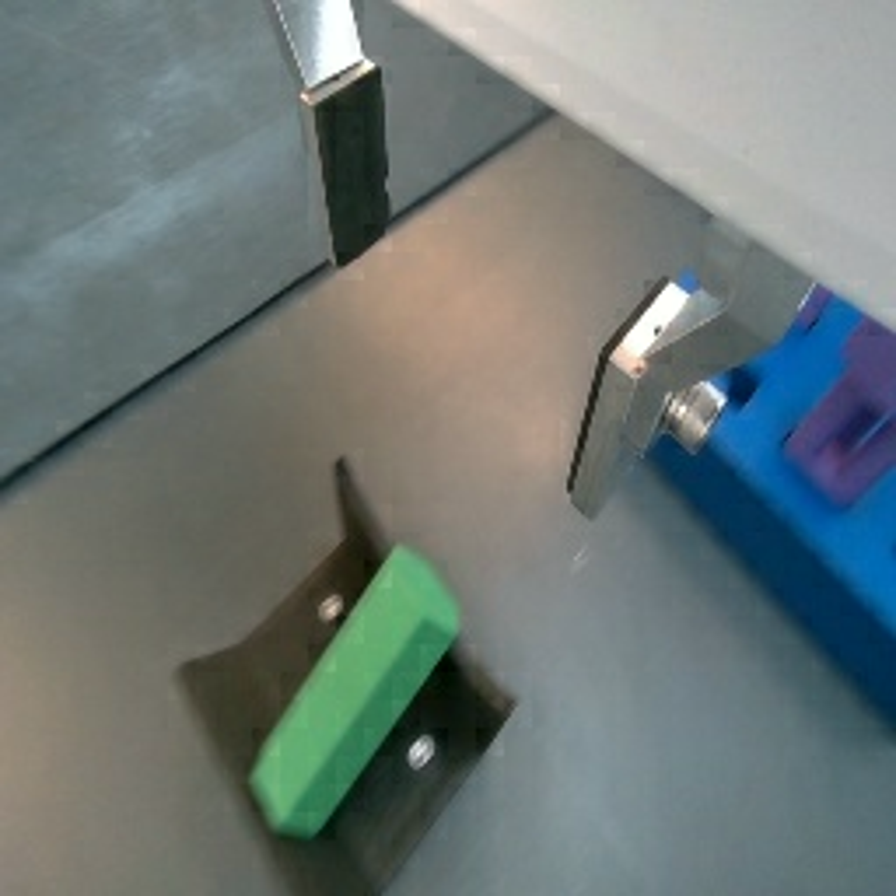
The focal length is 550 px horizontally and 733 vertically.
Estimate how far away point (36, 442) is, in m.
0.33
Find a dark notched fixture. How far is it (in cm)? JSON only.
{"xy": [260, 666], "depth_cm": 29.1}
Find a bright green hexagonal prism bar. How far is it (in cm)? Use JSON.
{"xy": [358, 691], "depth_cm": 22.7}
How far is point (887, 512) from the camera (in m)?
0.31
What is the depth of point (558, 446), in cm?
37.1
